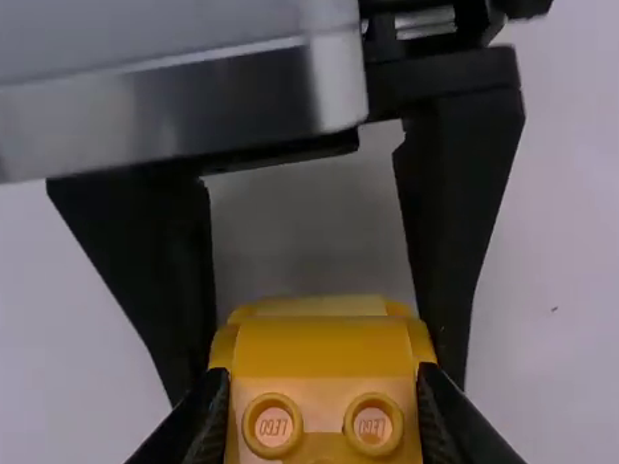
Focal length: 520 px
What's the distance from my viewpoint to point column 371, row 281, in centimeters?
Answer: 17.2
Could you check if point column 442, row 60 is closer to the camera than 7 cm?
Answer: No
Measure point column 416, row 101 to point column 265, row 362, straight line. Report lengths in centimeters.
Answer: 5.9
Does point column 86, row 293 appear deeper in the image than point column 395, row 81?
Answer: Yes
